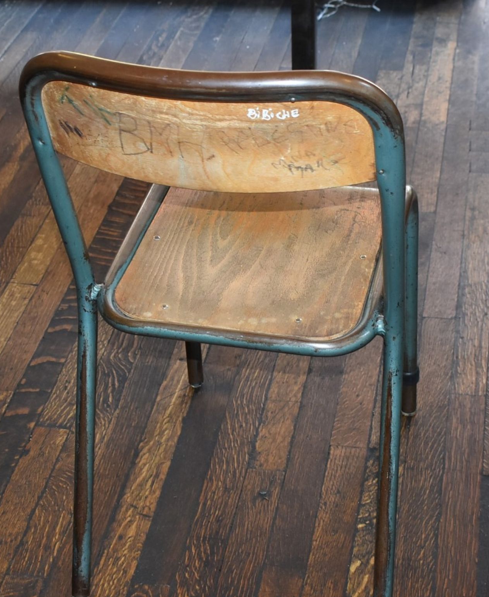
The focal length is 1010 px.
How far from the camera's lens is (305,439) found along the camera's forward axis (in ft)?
5.53

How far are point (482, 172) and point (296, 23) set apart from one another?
0.56 metres

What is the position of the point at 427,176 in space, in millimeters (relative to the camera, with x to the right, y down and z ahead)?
(419, -279, 2311)

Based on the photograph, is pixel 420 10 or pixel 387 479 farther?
pixel 420 10

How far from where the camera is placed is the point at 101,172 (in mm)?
2350

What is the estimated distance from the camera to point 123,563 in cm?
150

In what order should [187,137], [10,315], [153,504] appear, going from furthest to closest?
[10,315] → [153,504] → [187,137]

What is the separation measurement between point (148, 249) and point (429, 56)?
170 centimetres

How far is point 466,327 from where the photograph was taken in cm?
189

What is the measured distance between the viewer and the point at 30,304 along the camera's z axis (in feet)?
6.55

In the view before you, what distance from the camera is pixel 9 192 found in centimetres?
233

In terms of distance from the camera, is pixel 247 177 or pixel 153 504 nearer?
pixel 247 177

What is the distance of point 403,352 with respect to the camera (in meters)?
1.34

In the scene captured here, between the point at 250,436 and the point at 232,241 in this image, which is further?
the point at 250,436

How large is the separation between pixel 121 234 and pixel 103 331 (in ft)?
1.09

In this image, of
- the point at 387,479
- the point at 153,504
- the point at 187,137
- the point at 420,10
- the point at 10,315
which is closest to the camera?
the point at 187,137

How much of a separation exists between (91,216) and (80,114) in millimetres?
1206

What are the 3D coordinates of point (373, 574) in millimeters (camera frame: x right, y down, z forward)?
(183, 392, 1429)

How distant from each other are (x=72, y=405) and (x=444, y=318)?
0.71m

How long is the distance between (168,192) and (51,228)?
2.70 ft

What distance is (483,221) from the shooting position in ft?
7.08

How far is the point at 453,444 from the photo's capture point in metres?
1.66

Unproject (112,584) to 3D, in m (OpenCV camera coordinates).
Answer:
(-0.19, 0.42, 1.47)
